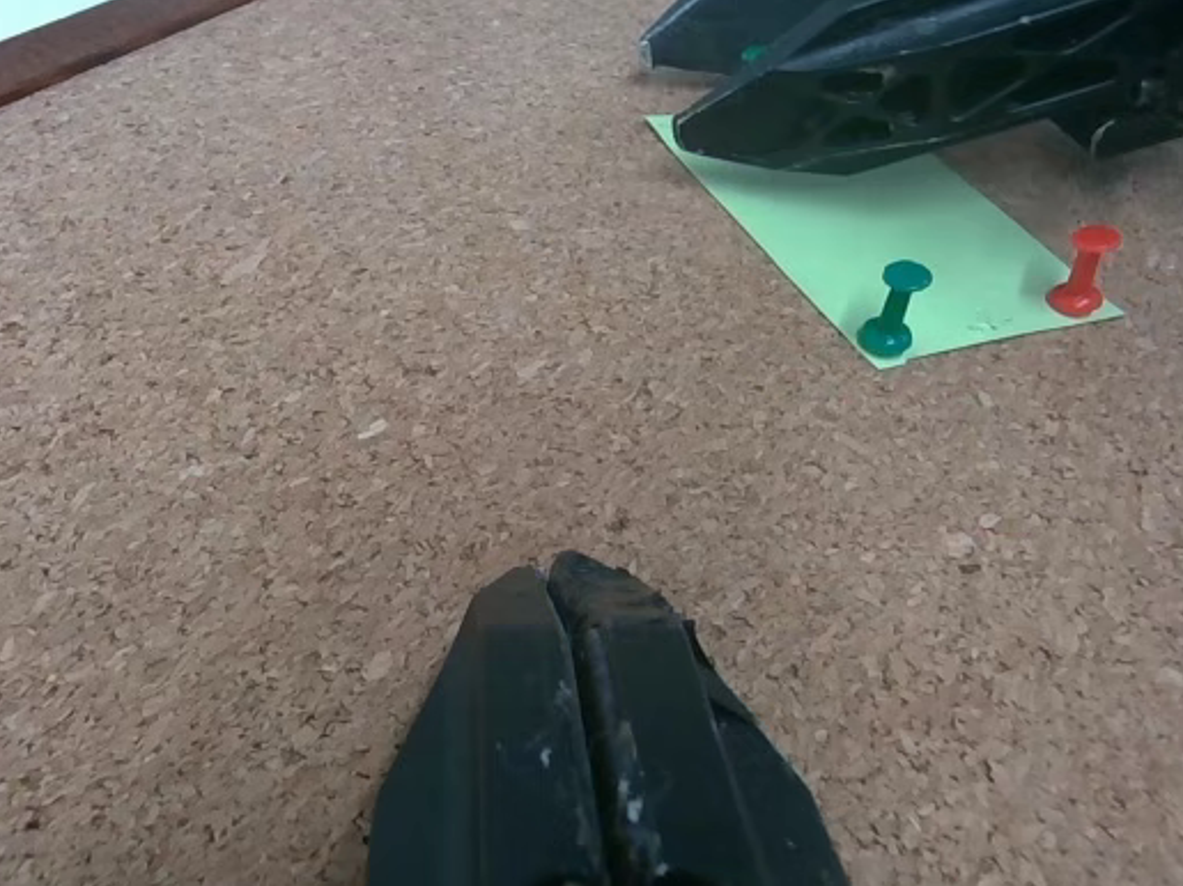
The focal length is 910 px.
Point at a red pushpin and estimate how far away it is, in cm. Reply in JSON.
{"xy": [1083, 265], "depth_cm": 14.1}
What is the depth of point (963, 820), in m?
0.093
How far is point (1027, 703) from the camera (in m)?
0.102
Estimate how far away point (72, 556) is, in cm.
10.7
